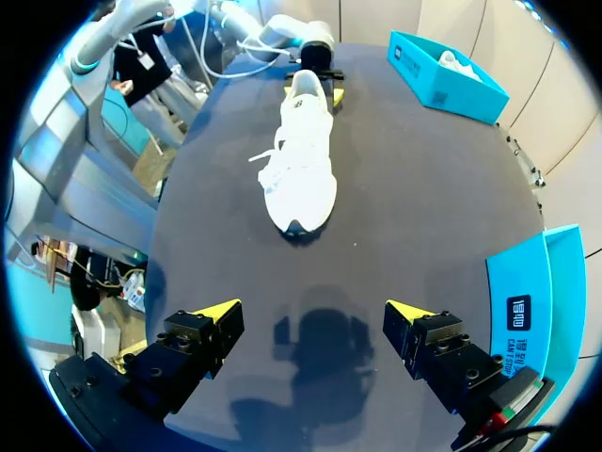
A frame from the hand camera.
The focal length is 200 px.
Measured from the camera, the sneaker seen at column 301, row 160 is 24.4 cm away.
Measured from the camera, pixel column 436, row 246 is 27.3 cm away.
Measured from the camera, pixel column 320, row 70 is 34.8 cm away.
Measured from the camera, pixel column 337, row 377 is 22.0 cm away.
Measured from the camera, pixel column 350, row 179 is 32.1 cm away.
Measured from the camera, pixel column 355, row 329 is 24.3 cm away.
